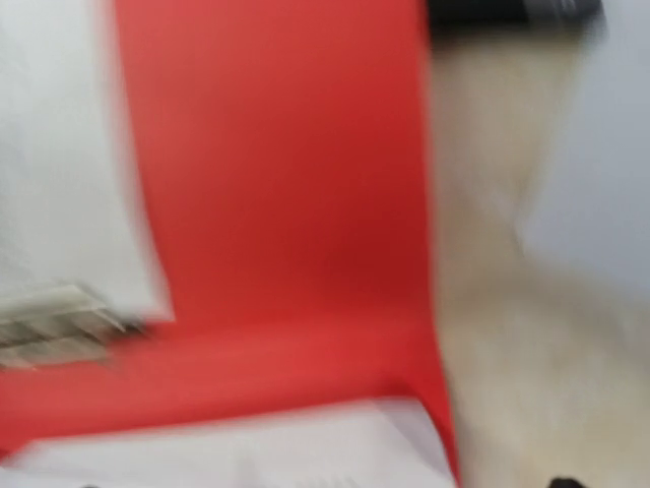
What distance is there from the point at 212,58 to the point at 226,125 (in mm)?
22

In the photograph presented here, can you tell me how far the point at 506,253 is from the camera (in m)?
0.197

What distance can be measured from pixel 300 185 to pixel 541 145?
0.338 feet

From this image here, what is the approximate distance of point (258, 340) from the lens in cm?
19.6

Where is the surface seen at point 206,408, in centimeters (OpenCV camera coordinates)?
(-4.4, 6.4, 19.4)

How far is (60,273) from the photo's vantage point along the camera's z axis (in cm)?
18.5

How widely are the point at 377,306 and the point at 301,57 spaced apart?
94mm

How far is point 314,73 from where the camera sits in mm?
161

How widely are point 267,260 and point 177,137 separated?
5.3cm

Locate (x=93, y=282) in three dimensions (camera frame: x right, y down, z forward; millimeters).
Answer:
(-85, 14, 186)

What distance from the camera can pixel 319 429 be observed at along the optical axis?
17.5 centimetres

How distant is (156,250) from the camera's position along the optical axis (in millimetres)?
181

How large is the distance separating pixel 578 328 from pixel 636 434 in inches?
2.13

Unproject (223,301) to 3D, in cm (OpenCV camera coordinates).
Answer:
(-3.6, 2.1, 19.1)

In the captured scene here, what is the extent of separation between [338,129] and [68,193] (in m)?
0.097

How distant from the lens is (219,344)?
19.7cm

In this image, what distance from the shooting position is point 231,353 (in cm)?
19.7

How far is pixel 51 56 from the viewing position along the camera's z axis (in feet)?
0.508
